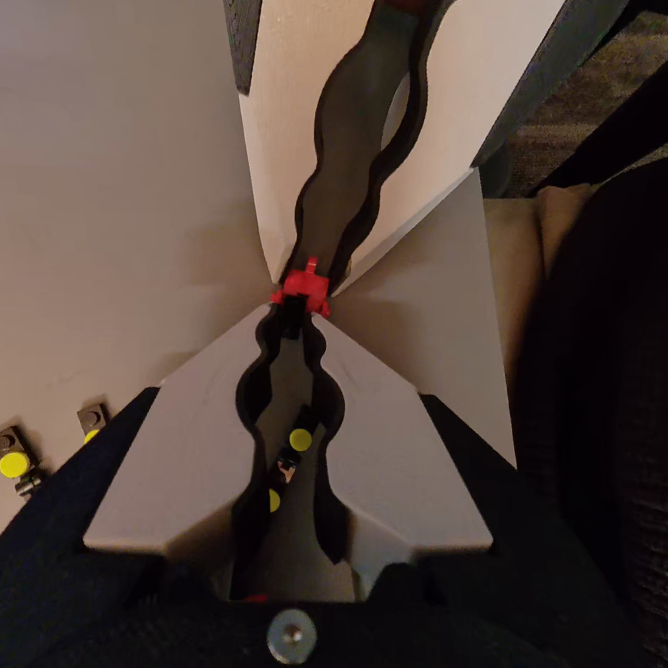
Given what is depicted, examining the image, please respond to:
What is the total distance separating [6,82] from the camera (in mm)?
142

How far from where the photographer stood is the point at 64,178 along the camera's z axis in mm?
144

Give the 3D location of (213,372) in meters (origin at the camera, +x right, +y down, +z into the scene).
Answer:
(-0.030, 0.010, 0.099)

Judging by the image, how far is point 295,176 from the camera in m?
0.122

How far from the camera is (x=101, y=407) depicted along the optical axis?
0.448ft

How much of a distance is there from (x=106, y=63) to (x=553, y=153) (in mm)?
1176

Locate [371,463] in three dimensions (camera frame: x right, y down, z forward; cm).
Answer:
(0.6, 2.5, 7.8)

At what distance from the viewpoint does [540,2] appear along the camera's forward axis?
0.333ft

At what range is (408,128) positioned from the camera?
0.124 metres

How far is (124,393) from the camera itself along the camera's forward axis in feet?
0.465

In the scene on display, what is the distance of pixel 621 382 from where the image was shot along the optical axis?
18.1 cm

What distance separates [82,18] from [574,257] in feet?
0.810

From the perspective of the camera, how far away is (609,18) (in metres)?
0.105

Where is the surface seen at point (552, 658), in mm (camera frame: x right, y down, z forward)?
(27, 41, 52)
